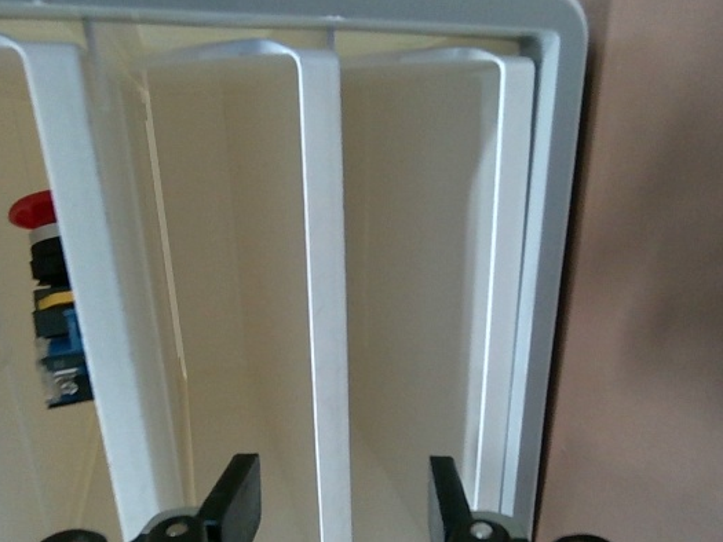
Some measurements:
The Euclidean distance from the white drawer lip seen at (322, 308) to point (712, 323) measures 112 mm.
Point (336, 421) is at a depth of 184 mm.
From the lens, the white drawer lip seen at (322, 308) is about 171 mm away.
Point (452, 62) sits 177 mm from the camera.
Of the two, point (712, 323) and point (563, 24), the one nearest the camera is point (712, 323).
